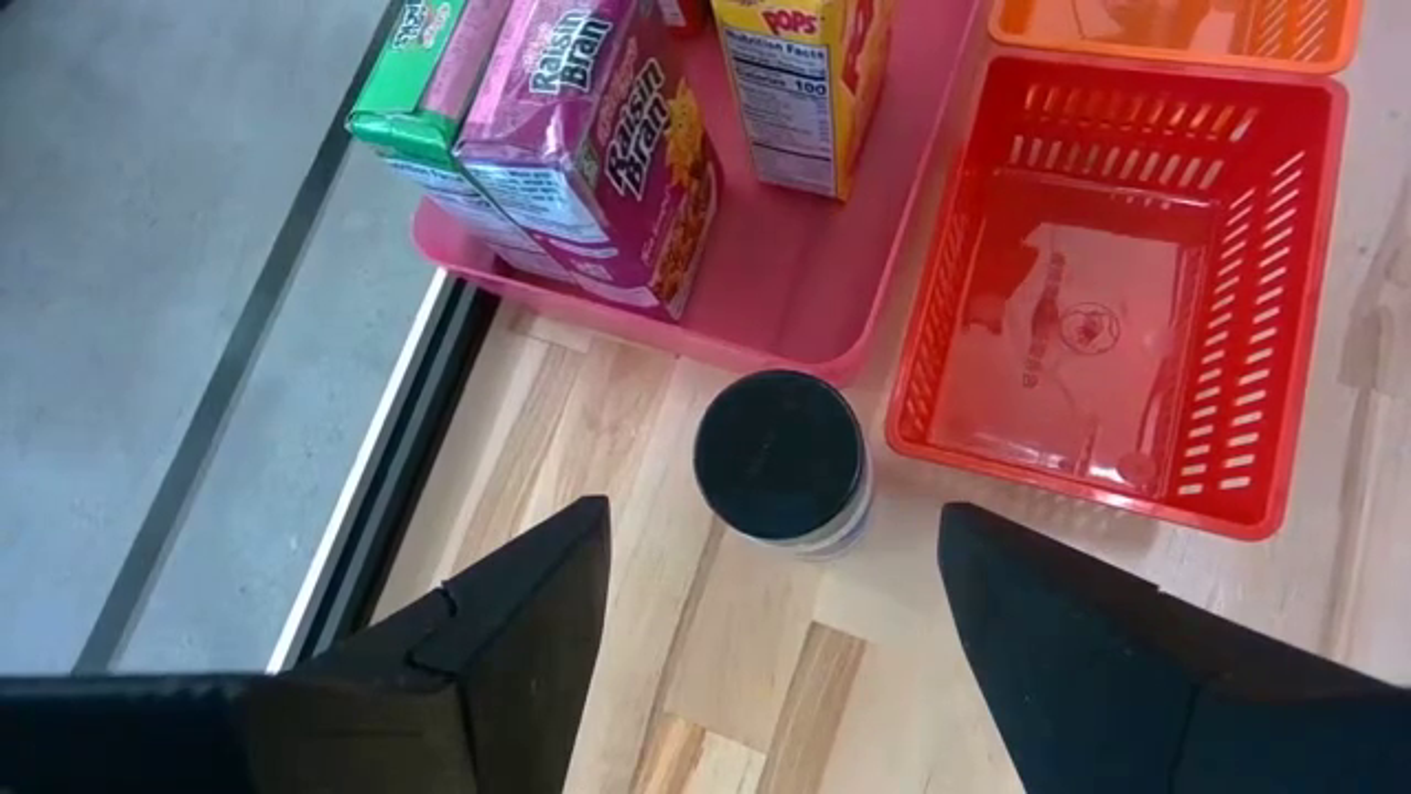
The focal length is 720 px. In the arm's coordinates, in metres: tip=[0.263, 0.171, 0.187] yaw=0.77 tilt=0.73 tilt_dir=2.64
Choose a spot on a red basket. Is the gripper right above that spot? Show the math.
Red basket: pixel (1114, 287)
Going straight down, the gripper lands at: (862, 608)
Gap right in the picture ≈ 0.107 m
Gap up in the picture ≈ 0.119 m
Picture right, in the arm's axes = (cos(yaw), sin(yaw)) = (cos(0.77), sin(0.77)) = (0.718, 0.696)
Picture up, in the arm's axes = (-sin(yaw), cos(yaw)) = (-0.696, 0.718)
Move = gap right × picture right + gap up × picture up = 0.107 × (0.718, 0.696) + 0.119 × (-0.696, 0.718) = (-0.006, 0.160) m
Target = tip + move = (0.263, 0.171) + (-0.006, 0.160) = (0.257, 0.331) m
Distance to move = √((-0.006)² + 0.160²) = 0.160 m
Lined up (within 0.02 m)? 0.160 ≥ 0.02, so no
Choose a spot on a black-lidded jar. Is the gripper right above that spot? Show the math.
Black-lidded jar: pixel (777, 459)
Going straight down, the gripper lands at: (862, 608)
Gap right in the picture ≈ -0.011 m
Gap up in the picture ≈ 0.030 m
Picture right, in the arm's axes = (cos(yaw), sin(yaw)) = (cos(0.77), sin(0.77)) = (0.718, 0.696)
Picture up, in the arm's axes = (-sin(yaw), cos(yaw)) = (-0.696, 0.718)
Move = gap right × picture right + gap up × picture up = -0.011 × (0.718, 0.696) + 0.030 × (-0.696, 0.718) = (-0.029, 0.014) m
Target = tip + move = (0.263, 0.171) + (-0.029, 0.014) = (0.234, 0.185) m
Distance to move = √((-0.029)² + 0.014²) = 0.032 m
Lined up (within 0.02 m)? 0.032 ≥ 0.02, so no
